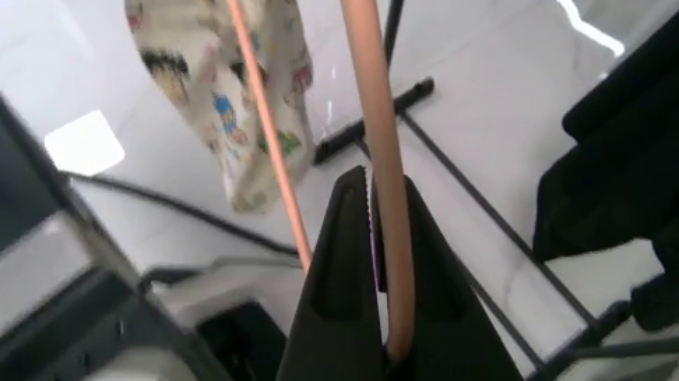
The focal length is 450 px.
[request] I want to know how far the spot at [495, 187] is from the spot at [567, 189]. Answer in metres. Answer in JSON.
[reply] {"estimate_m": 0.464}
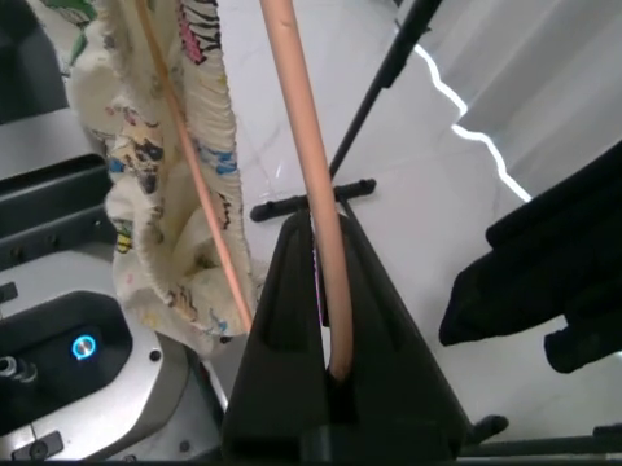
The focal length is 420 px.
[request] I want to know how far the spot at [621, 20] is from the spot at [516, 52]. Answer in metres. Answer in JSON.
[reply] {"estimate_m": 0.272}
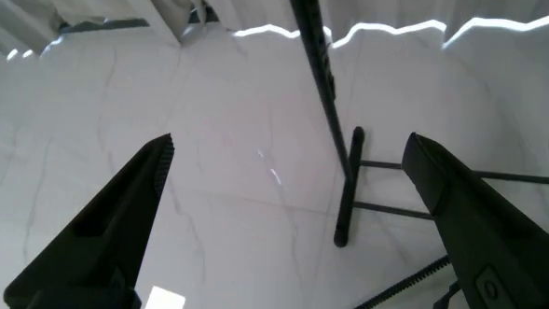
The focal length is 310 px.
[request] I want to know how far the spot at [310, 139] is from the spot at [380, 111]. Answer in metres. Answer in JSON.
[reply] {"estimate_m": 0.269}
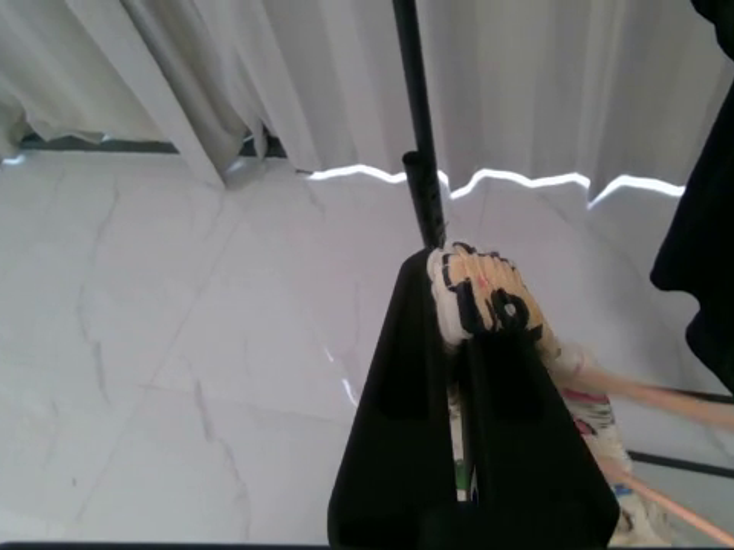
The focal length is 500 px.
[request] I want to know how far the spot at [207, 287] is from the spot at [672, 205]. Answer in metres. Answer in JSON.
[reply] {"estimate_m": 1.383}
